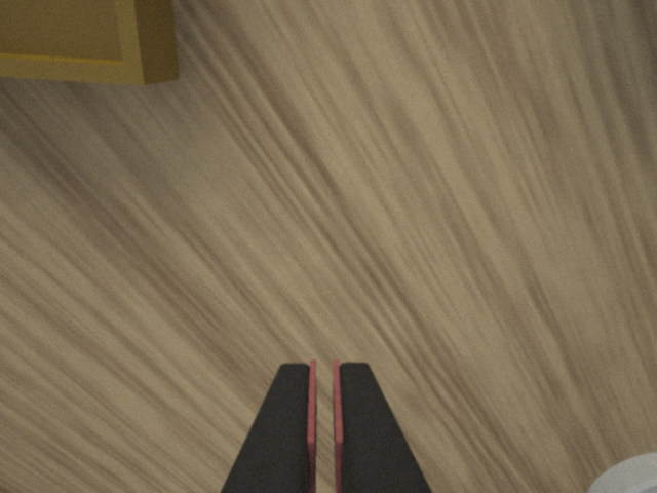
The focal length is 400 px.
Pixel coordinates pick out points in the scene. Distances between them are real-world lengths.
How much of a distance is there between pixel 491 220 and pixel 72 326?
241 millimetres

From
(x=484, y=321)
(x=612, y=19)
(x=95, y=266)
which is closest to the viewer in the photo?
(x=612, y=19)

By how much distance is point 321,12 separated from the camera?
0.169 meters

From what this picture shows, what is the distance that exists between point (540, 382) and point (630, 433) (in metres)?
0.092

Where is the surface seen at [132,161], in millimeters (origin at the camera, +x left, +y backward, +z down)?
(94, -192, -41)

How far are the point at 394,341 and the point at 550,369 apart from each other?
0.345ft

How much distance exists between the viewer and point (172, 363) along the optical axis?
0.245 metres

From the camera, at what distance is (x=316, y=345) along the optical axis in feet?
0.798

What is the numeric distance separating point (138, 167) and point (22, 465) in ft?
0.788

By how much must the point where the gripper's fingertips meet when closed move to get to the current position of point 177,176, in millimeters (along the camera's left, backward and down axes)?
(73, -111, -64)

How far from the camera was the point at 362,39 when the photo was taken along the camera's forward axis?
17.4cm

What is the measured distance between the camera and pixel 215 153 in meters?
0.192

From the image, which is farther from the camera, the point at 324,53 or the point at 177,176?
the point at 177,176

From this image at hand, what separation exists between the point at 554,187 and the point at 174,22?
7.66 inches

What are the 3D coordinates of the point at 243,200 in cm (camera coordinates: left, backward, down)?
(4.3, -20.3, -2.3)

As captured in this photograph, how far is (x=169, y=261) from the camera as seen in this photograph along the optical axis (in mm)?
216

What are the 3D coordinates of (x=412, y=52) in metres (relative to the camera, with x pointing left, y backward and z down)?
(-0.037, -0.177, -0.085)

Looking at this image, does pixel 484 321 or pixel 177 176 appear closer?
pixel 177 176

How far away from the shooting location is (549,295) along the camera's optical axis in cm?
23.3

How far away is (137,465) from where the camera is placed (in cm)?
28.3

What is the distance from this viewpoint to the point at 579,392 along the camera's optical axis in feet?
0.877

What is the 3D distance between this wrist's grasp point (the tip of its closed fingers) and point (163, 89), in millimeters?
155

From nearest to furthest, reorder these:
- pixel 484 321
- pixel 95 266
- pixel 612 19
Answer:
pixel 612 19 < pixel 95 266 < pixel 484 321

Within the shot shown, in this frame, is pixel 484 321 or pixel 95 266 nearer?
pixel 95 266

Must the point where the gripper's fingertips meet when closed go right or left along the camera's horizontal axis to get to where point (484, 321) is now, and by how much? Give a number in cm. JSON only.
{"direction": "right", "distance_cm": 9.4}

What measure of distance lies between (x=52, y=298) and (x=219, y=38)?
16.6 cm
